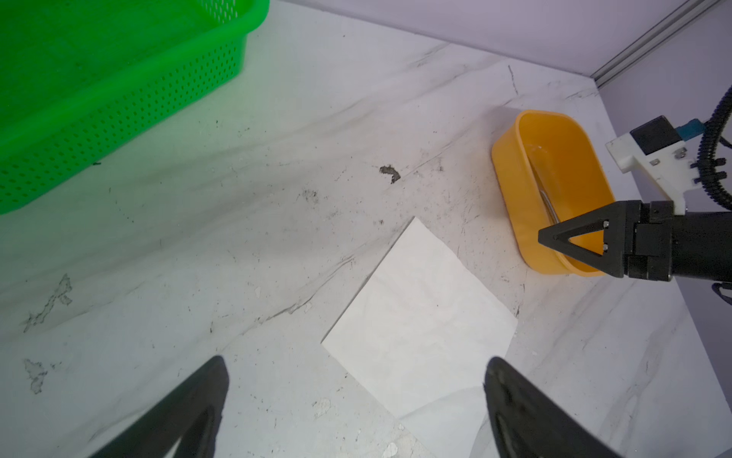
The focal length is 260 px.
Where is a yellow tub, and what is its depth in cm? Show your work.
Pixel: (545, 159)
Endpoints: (507, 209), (606, 179)
Size in the image = sqrt((606 - 507)^2 + (209 - 179)^2) = 103 px
Real size ≈ 17.2 cm
Depth = focal length * real size / size in the image = 260 * 17.2 / 103 = 43.4 cm
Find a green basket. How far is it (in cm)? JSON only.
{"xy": [108, 64], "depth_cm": 29.5}
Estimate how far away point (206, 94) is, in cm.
31.9
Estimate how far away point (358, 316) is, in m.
0.297
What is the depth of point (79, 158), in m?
0.241
